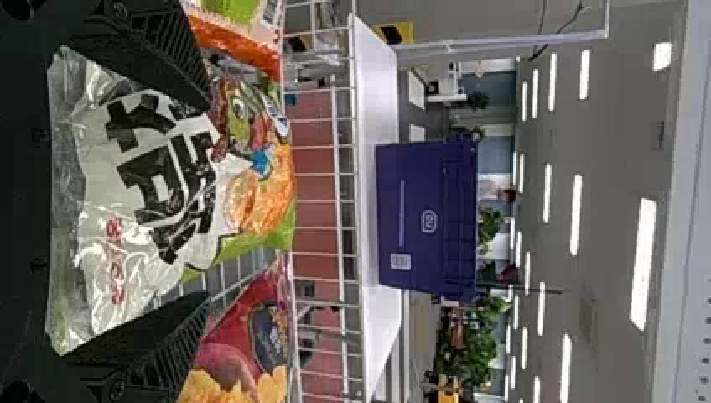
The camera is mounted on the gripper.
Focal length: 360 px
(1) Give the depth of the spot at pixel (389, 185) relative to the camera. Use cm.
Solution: 120.1 cm
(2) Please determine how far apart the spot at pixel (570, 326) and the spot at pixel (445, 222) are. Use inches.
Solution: 231.8 in
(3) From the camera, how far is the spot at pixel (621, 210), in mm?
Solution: 3969 mm
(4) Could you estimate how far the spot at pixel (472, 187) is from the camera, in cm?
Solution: 109.7 cm
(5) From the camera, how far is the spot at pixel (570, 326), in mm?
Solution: 5733 mm
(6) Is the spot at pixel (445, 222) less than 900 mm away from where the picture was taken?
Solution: no
